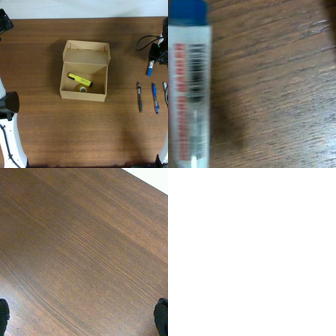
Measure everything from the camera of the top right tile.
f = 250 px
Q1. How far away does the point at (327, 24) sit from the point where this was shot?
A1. 10.1 cm

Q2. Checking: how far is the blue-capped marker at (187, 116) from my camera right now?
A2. 8.9 cm

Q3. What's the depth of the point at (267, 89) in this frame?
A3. 10.6 cm

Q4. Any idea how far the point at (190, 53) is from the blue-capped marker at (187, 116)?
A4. 2.3 cm

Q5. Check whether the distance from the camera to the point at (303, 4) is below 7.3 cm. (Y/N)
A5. N

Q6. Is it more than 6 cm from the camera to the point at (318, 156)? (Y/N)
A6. Y

